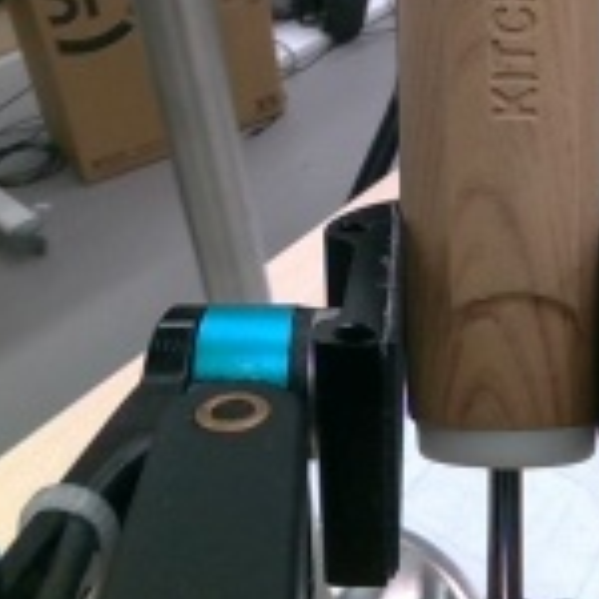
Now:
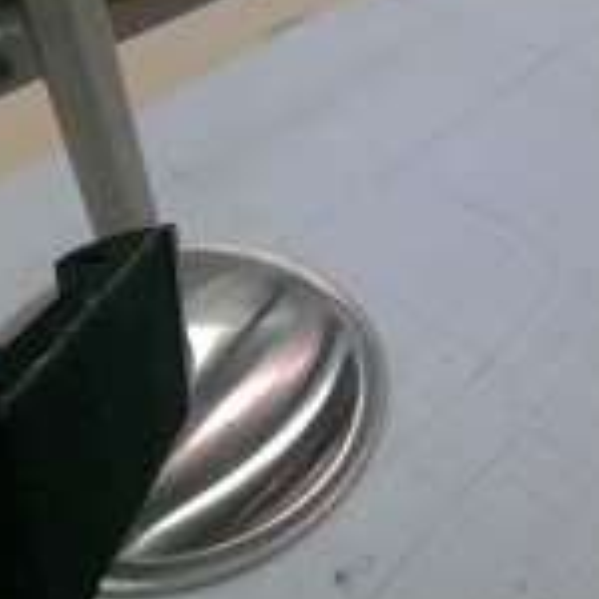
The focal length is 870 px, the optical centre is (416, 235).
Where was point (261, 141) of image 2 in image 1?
hidden
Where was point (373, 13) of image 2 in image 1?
hidden
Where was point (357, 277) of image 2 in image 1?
[450, 539]
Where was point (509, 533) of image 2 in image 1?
out of view
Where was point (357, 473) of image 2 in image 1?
out of view
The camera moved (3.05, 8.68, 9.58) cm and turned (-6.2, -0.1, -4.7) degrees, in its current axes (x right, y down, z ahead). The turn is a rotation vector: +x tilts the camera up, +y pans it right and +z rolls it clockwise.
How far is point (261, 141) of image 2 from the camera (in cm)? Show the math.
Match in image 1: hidden, so can't triangulate
Estimated depth ≈ 40.9 cm
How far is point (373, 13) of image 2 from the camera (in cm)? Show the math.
Match in image 1: hidden, so can't triangulate
Estimated depth ≈ 50.7 cm
